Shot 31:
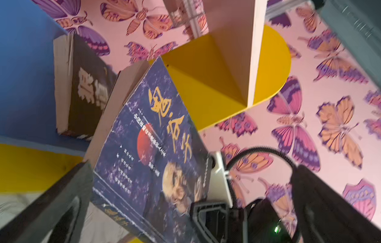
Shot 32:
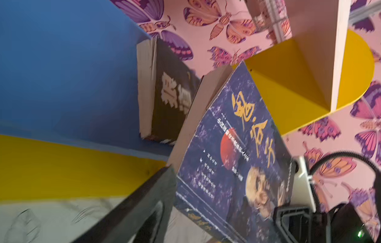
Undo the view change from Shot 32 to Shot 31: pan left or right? Left
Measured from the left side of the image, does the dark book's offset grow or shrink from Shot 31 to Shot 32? Grow
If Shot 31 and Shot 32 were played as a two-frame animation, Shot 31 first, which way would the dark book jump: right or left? Right
